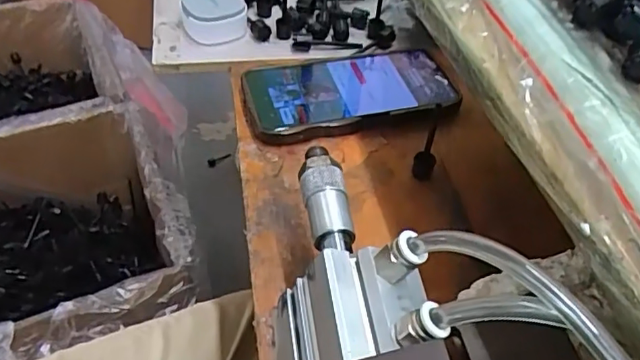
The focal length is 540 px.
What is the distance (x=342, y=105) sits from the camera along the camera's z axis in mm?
410

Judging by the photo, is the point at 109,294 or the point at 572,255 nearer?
the point at 572,255

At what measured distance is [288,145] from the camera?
39.4 centimetres

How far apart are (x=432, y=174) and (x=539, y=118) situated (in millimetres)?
157

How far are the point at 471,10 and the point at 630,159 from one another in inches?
4.85

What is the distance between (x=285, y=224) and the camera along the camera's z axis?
352 mm

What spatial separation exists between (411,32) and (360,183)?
0.605 feet

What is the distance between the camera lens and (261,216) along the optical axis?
1.169ft

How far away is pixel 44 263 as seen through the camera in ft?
2.599

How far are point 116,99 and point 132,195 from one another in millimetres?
169

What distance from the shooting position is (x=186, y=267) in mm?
627

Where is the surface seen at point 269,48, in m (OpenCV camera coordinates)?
(-0.044, -0.116, 0.478)

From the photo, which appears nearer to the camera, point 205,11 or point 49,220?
point 205,11

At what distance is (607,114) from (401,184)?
0.623 feet

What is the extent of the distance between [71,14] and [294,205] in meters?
0.796

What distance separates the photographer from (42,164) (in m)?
0.814

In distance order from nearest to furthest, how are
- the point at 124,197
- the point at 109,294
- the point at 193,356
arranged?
the point at 193,356 < the point at 109,294 < the point at 124,197

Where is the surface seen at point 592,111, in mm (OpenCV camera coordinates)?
(106, -27, 207)

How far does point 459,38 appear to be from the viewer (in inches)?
10.49

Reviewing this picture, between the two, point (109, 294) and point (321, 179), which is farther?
point (109, 294)

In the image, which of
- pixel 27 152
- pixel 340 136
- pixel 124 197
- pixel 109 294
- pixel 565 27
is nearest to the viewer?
pixel 565 27

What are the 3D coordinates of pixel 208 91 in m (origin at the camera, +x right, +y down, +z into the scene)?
(-0.262, -0.209, 1.282)

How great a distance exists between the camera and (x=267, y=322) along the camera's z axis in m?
0.310
